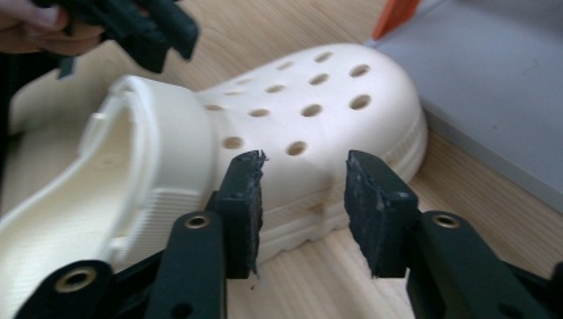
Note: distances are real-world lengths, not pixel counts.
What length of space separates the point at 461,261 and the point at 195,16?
378 millimetres

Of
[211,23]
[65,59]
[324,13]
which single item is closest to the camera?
[324,13]

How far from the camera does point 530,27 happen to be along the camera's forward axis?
200 millimetres

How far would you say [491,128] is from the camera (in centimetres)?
16.5

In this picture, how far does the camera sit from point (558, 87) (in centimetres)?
16.9

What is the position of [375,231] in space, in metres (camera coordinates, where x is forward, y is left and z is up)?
(0.077, -0.025, -0.019)

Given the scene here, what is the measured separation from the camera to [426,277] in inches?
2.51

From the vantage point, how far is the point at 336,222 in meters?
0.16

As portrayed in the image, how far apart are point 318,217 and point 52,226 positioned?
150 mm

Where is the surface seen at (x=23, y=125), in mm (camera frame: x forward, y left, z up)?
(314, 282, 37)

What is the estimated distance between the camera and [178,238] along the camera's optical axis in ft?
0.21

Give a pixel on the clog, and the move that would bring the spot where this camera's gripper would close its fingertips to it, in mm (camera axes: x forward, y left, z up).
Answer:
(312, 100), offset (22, -6, 34)

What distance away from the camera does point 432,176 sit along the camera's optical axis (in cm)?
16.7

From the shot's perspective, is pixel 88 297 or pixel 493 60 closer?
pixel 88 297

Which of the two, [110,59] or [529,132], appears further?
[110,59]

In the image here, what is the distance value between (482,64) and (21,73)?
0.48m

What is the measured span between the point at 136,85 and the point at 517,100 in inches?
8.08

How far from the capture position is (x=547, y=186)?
0.463ft
